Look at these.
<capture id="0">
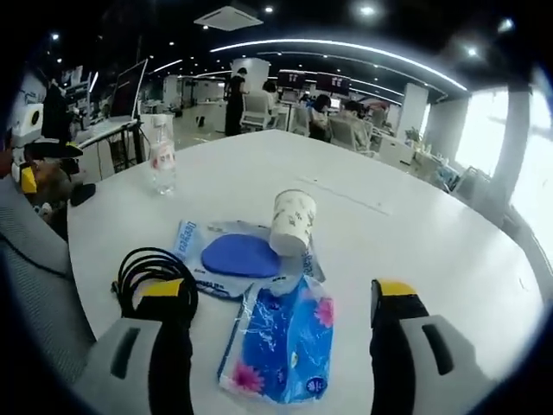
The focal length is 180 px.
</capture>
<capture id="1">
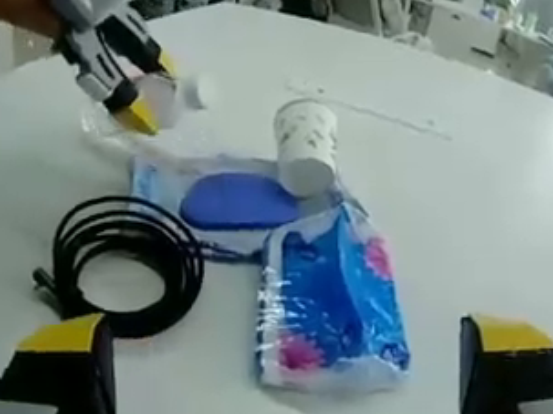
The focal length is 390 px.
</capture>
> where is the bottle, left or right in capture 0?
Left
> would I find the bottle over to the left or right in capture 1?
Left
